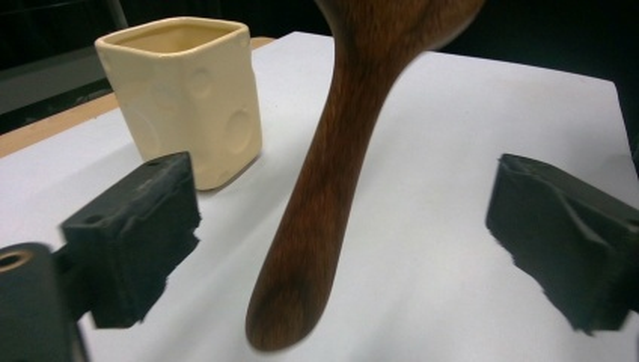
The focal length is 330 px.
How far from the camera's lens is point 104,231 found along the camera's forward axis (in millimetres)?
61

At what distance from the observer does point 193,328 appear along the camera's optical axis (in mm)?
177

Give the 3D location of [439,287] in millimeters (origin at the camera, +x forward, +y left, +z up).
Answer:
(196, -72, -64)

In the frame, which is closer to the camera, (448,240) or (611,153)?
(448,240)

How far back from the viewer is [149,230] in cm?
7.2

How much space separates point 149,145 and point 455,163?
25.5 cm

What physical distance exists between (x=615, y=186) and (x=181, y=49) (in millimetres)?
374

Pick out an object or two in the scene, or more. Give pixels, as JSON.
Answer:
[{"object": "handle", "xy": [324, 174]}]

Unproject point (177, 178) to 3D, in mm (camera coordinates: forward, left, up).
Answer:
(83, 36, 1)

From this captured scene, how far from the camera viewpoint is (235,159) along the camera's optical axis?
26.2 centimetres

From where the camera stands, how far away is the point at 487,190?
264mm

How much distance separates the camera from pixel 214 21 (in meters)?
0.250

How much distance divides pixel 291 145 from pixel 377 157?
8.3 cm

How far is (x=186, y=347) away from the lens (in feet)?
0.552

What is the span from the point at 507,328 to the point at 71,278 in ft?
0.647

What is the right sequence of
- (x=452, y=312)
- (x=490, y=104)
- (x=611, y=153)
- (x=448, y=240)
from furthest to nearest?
(x=490, y=104) → (x=611, y=153) → (x=448, y=240) → (x=452, y=312)

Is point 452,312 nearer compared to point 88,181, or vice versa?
point 452,312

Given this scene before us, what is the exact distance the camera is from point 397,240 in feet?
0.736
